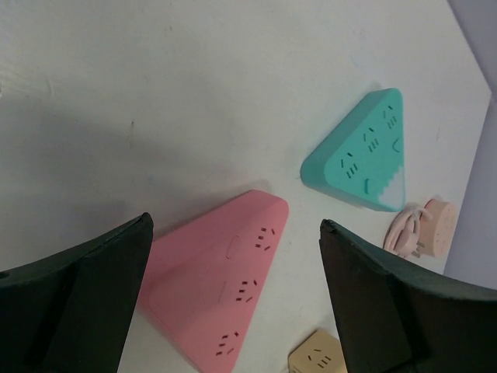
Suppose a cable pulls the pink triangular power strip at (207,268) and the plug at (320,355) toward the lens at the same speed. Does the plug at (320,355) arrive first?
No.
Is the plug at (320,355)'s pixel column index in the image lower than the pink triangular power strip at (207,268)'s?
No.
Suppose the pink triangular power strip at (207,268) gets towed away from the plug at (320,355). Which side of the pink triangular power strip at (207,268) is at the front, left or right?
Left.
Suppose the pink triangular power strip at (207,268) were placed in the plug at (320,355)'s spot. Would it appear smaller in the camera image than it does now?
Yes.
